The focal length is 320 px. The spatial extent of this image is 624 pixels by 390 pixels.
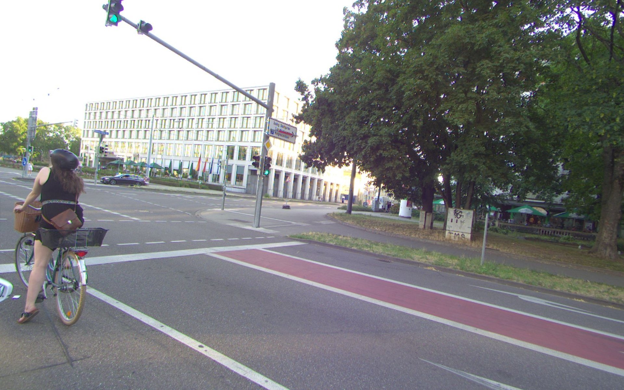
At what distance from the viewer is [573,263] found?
12.9 m

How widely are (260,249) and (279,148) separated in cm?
6534

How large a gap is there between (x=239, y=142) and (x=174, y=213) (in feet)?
191

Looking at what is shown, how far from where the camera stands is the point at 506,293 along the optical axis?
24.7ft

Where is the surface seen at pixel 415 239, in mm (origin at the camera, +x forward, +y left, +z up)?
(15797, -5048, -1668)

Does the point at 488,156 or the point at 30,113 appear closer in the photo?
the point at 488,156

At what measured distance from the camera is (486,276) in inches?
358

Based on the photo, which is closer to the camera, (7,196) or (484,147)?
(484,147)

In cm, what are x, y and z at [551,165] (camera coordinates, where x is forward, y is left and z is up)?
(1585, -1178, 181)

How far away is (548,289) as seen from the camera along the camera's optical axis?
27.1 ft

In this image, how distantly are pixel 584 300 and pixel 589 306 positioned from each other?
0.69 meters

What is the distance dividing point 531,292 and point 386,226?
1126cm

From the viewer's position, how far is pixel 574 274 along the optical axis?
435 inches

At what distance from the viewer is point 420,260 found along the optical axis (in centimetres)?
1038

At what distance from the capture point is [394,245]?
13.2 meters

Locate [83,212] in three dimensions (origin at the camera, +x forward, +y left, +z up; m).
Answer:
(3.34, 2.40, -0.09)

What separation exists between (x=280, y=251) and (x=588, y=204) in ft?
70.0

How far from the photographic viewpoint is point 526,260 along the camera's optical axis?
43.6 feet

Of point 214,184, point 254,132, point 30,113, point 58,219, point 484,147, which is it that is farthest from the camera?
point 214,184

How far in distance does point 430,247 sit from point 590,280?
5.35m

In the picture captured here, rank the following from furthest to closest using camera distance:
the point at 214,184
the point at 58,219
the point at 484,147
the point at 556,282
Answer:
the point at 214,184 > the point at 484,147 > the point at 556,282 > the point at 58,219

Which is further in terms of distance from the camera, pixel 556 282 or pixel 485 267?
pixel 485 267

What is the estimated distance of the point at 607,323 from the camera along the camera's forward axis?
6084mm
